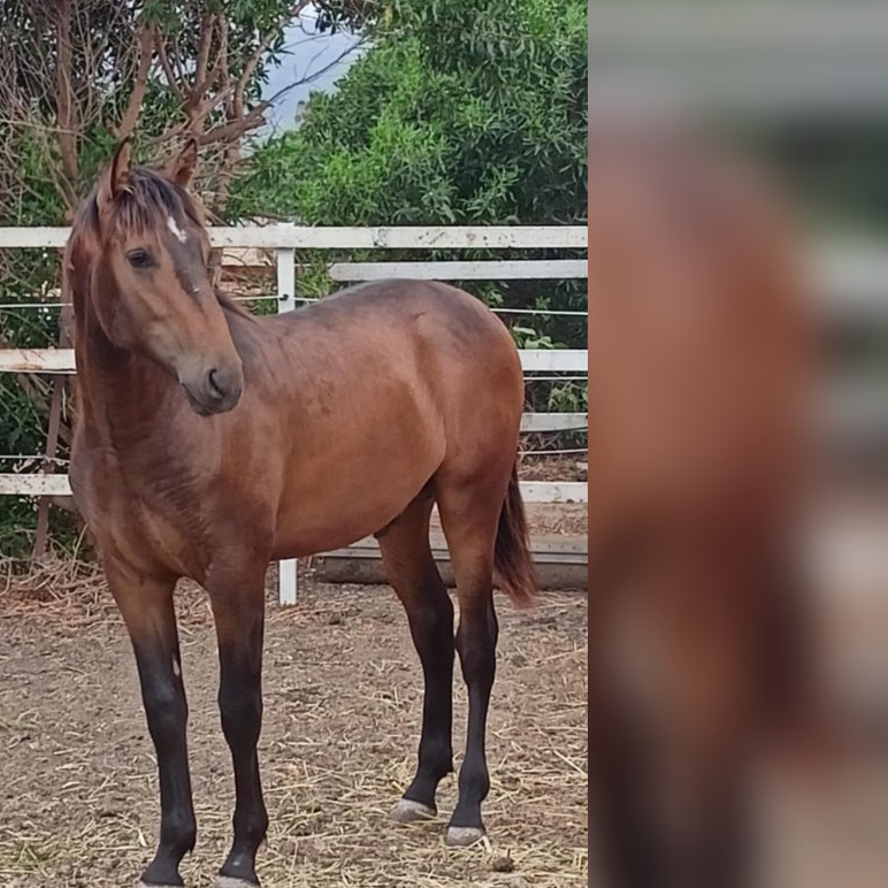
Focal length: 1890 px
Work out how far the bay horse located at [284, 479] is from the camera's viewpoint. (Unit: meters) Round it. roughly 4.8 m
